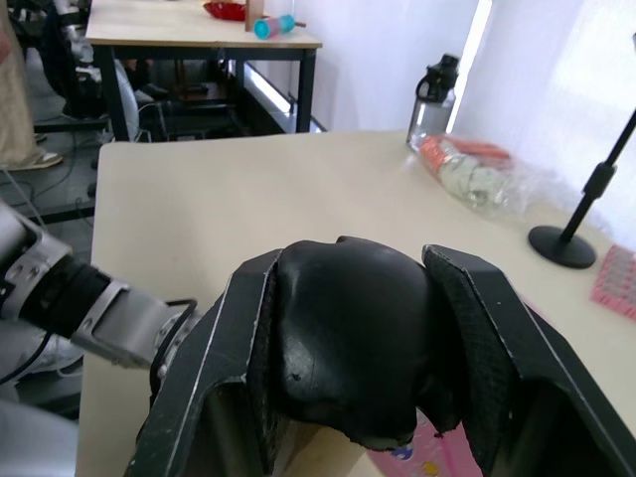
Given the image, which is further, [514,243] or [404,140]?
[404,140]

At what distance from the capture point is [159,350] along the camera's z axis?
30.1 cm

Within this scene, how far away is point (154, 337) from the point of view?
1.035 ft

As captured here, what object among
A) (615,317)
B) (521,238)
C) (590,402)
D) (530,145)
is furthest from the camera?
(530,145)

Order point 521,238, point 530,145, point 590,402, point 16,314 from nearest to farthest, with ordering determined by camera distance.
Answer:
point 590,402, point 16,314, point 521,238, point 530,145

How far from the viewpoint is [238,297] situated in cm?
6.9

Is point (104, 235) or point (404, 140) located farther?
point (404, 140)

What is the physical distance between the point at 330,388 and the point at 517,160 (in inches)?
32.62

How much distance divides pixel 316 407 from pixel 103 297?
29.7 cm

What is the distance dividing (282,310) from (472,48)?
1.085m

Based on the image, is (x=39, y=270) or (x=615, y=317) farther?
(x=615, y=317)

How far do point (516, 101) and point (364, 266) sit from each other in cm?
96.5

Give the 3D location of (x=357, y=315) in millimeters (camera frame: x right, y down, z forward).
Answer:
(7, 15, 70)

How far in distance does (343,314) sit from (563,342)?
0.036 m

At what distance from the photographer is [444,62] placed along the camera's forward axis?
0.810 metres

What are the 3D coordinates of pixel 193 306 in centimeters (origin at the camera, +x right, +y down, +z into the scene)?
(-10.6, 6.1, 32.5)

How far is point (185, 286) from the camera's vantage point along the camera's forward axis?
47.9cm

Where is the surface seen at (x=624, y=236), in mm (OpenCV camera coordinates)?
(564, 3, 690)

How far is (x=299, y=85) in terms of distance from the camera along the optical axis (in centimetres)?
166.6

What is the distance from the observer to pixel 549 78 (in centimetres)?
79.5

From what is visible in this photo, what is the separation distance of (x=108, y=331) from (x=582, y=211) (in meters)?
0.656

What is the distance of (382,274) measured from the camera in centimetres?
7.7

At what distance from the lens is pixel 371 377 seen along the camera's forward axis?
6.4 cm
